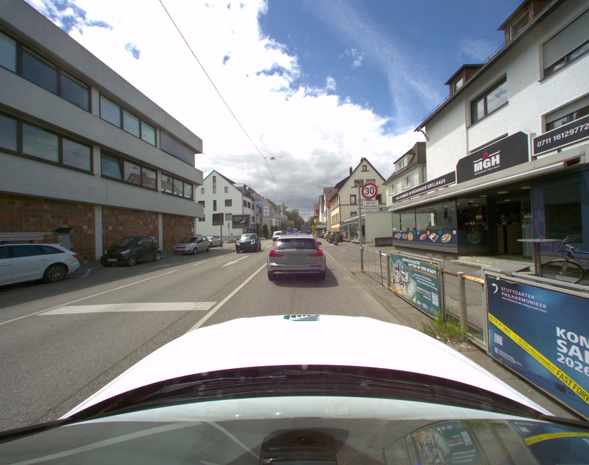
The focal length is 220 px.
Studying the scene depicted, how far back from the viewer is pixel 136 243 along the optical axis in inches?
513

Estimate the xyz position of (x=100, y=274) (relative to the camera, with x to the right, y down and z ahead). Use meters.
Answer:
(-8.53, 1.84, 9.50)

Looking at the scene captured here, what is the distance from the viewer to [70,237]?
10.3m

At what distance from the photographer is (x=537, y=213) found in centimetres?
595

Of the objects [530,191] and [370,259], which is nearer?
[530,191]

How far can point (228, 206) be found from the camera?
168 ft

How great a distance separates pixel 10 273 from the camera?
671 centimetres

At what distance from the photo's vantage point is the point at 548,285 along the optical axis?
5.22 meters

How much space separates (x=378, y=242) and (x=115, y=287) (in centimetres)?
1746

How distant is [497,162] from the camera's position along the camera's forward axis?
23.4ft

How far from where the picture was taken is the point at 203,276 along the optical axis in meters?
7.79

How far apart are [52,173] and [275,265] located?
42.2 ft

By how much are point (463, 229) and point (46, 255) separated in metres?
15.6

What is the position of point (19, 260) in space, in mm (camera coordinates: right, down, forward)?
(-8782, 928, 6937)

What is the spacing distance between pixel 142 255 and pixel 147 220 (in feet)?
21.2

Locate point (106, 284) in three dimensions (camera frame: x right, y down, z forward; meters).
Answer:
(-6.34, 1.74, 7.28)

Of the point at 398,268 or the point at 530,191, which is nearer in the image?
the point at 398,268

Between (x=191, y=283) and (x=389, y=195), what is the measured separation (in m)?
29.1

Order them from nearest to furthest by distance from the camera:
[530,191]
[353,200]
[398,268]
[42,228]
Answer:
[398,268]
[530,191]
[42,228]
[353,200]

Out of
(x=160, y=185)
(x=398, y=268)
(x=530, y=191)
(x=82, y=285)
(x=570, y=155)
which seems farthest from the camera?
(x=160, y=185)

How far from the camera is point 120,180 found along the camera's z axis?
15.2 meters

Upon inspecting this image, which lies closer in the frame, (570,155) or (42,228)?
(570,155)

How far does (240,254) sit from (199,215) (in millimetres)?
10515
